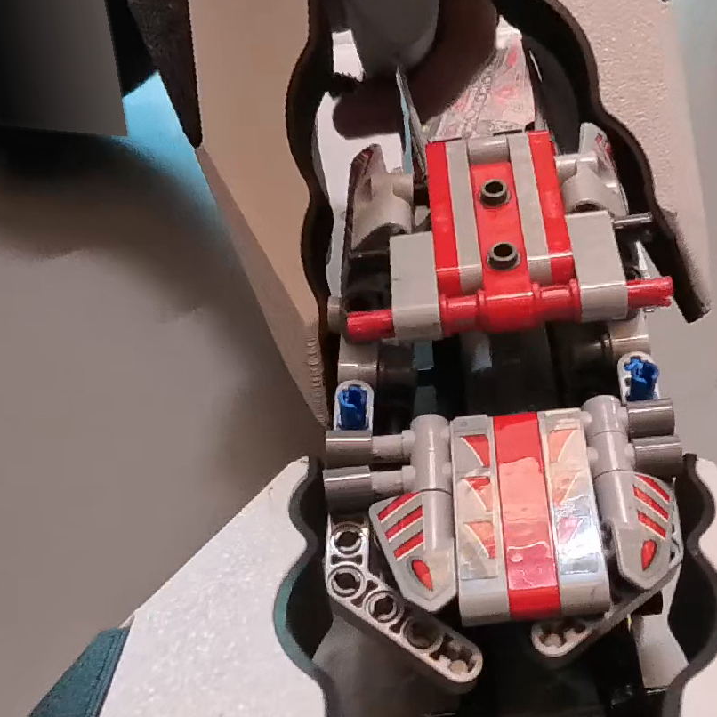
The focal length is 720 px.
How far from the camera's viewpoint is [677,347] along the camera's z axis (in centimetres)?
22.6

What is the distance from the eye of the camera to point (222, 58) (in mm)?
175

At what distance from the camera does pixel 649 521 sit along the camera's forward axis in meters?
0.107

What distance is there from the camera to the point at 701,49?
0.356 meters

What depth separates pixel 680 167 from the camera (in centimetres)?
15.9

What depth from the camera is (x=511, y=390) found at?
0.459 ft

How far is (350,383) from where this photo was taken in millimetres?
140
